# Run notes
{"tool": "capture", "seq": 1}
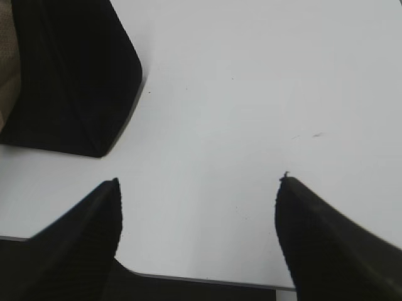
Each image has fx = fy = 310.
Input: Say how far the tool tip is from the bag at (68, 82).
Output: Something like 0.250 meters.
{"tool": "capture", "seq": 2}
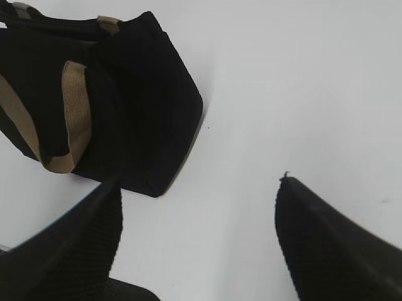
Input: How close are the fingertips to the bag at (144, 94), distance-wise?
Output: Approximately 0.220 meters.
